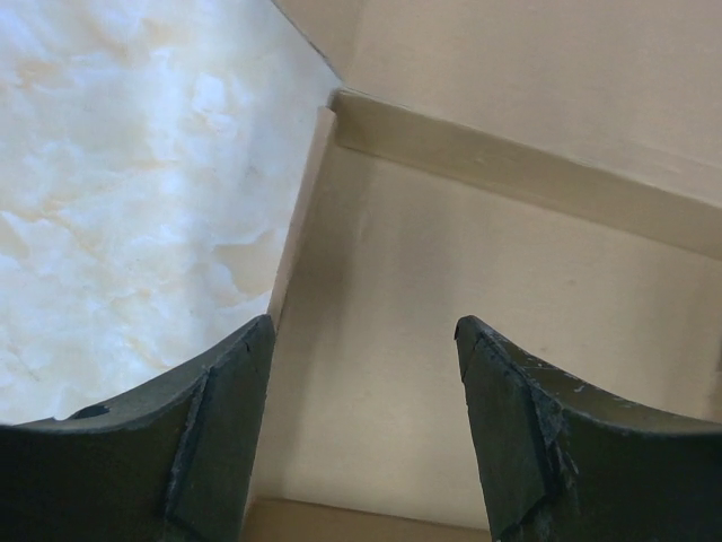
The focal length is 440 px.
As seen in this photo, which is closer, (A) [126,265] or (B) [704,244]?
(A) [126,265]

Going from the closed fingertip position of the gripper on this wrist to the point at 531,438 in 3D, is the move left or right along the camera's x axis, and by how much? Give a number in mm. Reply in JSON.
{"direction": "right", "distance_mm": 30}

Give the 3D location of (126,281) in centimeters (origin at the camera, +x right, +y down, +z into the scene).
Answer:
(-11.1, 0.5, 20.2)

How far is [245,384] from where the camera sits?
0.116 metres

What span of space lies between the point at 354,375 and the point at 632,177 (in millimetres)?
172

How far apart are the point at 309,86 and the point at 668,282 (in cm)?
21.7

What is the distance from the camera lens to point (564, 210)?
8.97 inches

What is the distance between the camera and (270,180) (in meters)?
0.207

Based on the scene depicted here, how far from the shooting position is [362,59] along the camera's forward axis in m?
0.206

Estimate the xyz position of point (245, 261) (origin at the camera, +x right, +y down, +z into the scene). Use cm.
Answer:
(-5.8, -0.5, 20.9)

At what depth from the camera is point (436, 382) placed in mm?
227

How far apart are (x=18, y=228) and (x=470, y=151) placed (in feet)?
0.688

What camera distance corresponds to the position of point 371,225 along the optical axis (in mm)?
215

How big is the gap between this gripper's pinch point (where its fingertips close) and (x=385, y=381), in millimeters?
83

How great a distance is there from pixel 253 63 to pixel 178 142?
50 mm

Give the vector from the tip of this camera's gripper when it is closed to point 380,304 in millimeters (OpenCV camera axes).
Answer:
(6, -3, 70)

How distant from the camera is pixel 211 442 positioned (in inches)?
3.61

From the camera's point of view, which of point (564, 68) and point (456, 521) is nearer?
point (564, 68)

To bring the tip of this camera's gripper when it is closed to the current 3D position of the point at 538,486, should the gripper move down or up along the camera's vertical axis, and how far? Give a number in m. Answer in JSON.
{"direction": "down", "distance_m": 0.020}

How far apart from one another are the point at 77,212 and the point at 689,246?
310mm

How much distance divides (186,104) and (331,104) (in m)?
0.065

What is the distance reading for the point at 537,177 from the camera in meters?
0.220

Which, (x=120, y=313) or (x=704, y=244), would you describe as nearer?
(x=120, y=313)

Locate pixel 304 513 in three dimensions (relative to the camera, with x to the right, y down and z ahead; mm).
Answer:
(-32, 121, 220)

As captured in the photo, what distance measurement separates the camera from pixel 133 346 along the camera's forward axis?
0.206 m
